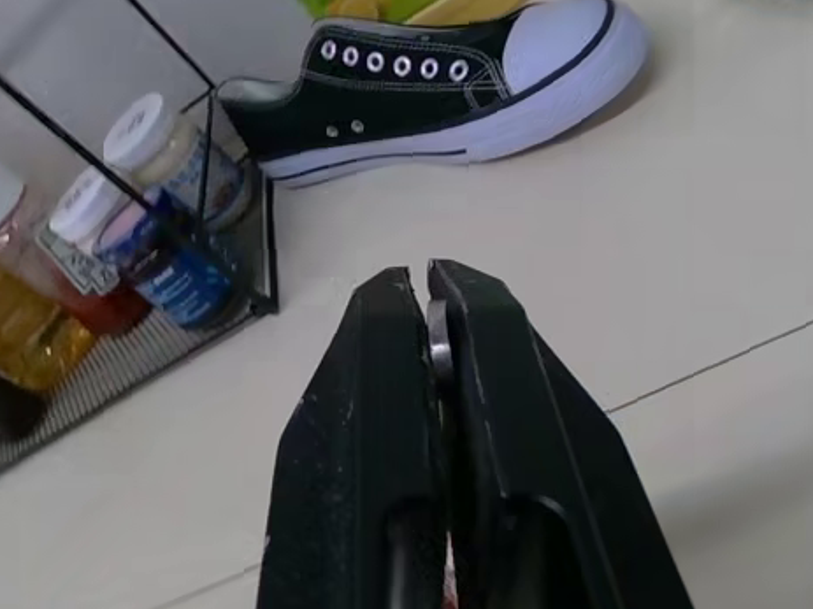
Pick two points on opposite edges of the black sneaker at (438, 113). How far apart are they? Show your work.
Physical size ≈ 7.3 cm
Edge pixels: (428, 29), (444, 160)
Apparent size = √((444 − 428)² + (160 − 29)²) = 132 px
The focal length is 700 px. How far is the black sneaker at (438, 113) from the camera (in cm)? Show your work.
Distance from the camera = focal length × physical size / apparent size = 700 × 7.3 / 132 = 38.7 cm
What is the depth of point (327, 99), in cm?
42.1
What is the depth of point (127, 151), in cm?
44.6
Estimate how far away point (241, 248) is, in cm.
47.3
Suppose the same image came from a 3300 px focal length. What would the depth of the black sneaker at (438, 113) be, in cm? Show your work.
Distance from the camera = focal length × physical size / apparent size = 3300 × 7.3 / 132 = 182.5 cm
